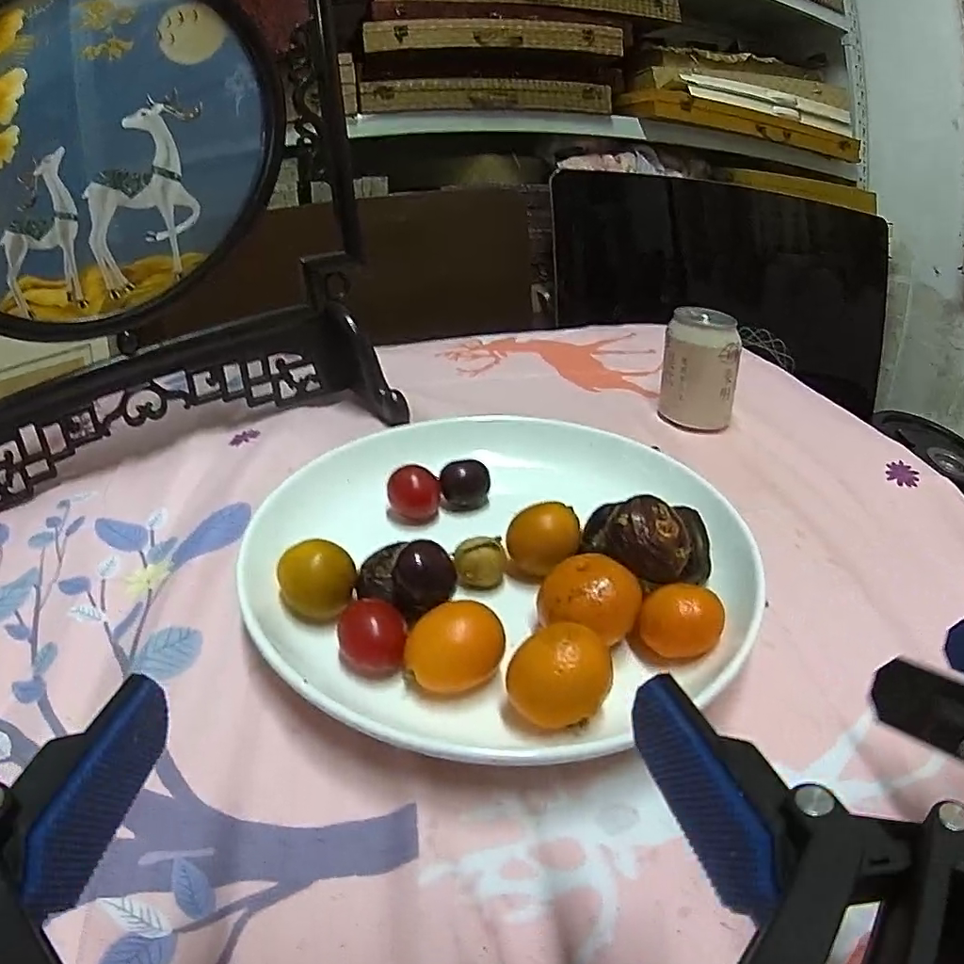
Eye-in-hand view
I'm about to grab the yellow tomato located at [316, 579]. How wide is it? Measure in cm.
3.6
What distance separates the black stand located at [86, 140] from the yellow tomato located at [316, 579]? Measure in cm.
34.9
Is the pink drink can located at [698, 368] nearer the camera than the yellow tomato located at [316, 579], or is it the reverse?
yellow tomato
